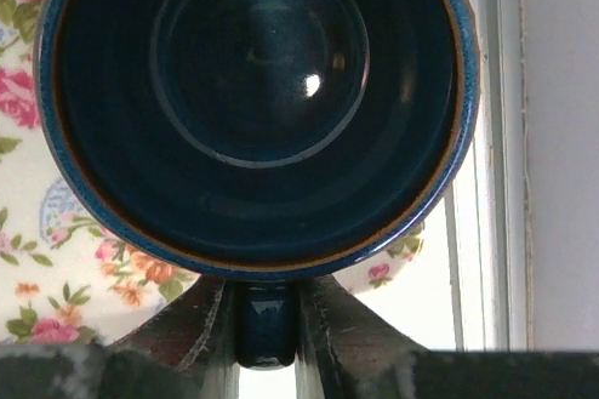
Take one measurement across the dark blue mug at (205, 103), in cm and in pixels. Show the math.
True span ≈ 8.0 cm
Edges: (39, 103), (478, 103)
Span in pixels = 478 - 39 = 439 px
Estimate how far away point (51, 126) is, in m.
0.09
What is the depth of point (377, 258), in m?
0.18
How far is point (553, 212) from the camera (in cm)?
22.5
